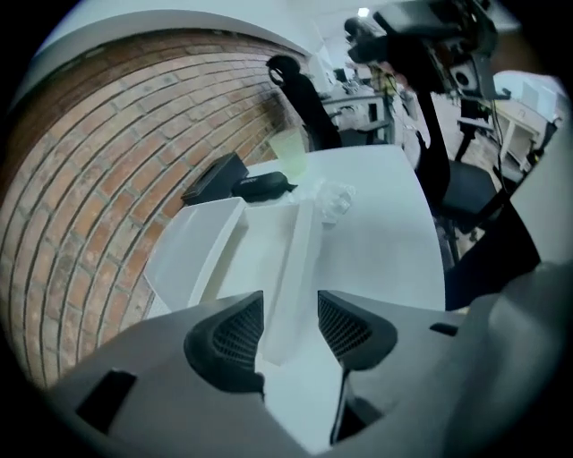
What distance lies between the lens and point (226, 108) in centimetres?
43.9

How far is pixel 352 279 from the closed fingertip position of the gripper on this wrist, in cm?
8.9

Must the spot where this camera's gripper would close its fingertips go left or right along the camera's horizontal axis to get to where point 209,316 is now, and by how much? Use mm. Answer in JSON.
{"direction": "left", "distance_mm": 54}

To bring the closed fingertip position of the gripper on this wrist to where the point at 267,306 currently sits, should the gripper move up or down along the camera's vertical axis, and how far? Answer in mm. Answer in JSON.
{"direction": "down", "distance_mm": 64}

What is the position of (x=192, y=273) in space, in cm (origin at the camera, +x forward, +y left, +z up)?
(14.9, 12.4, -6.3)

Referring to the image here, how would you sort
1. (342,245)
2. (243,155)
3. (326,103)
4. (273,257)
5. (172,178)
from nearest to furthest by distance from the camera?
(342,245), (273,257), (172,178), (243,155), (326,103)

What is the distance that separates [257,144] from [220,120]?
23.0 cm

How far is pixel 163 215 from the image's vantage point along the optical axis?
1.008 feet

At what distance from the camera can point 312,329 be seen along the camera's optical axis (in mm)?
139

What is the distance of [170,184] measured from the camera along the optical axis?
1.043 feet

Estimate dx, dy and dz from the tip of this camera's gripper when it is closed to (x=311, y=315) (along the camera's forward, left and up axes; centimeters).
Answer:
(4.0, -2.1, -6.0)

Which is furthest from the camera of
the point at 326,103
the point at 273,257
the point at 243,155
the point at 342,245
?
the point at 326,103

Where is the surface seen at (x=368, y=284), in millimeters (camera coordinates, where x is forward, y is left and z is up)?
(146, -100, -73)

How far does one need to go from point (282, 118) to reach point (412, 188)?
3.189 ft

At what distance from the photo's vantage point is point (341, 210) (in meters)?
0.215

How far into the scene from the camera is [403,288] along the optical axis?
12.5 centimetres

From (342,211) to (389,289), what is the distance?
0.134m

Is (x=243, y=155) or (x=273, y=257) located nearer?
(x=273, y=257)

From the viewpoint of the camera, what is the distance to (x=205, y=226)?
20.1 cm

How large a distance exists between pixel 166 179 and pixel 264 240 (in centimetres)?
35.7

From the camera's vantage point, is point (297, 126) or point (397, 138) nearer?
point (297, 126)

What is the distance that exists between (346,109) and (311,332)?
126.60 inches

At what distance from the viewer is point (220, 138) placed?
0.448 metres

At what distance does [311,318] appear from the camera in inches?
5.83

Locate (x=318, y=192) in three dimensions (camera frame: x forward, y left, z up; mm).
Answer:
(254, -58, 63)

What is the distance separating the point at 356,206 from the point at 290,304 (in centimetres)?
18.7

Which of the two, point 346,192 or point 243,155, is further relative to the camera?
point 243,155
